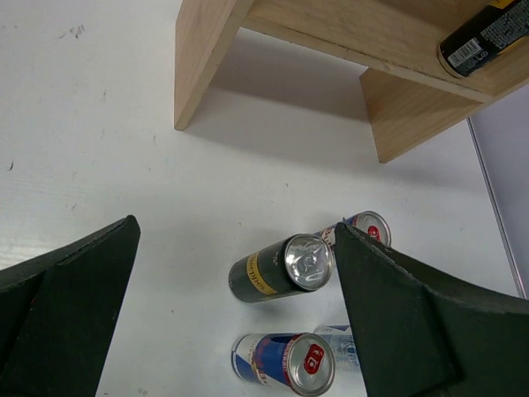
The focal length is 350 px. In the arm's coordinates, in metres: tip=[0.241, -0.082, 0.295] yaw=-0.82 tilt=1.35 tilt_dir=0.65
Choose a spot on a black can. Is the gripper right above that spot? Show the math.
Black can: pixel (503, 21)
Spot straight below the gripper: (132, 301)
Error right in the image ≈ 0.300 m
Error up in the image ≈ 0.278 m
Image right, in the arm's axes = (cos(yaw), sin(yaw)) = (cos(-0.82), sin(-0.82)) = (0.682, -0.731)
Image up, in the arm's axes = (-sin(yaw), cos(yaw)) = (0.731, 0.682)
Move = error right × image right + error up × image up = 0.300 × (0.682, -0.731) + 0.278 × (0.731, 0.682) = (0.408, -0.030) m
Goal = tip + move = (0.241, -0.082) + (0.408, -0.030) = (0.649, -0.112) m
Length of the move = √(0.408² + (-0.030)²) = 0.409 m
Lined up (within 0.02 m)? 0.409 ≥ 0.02, so no
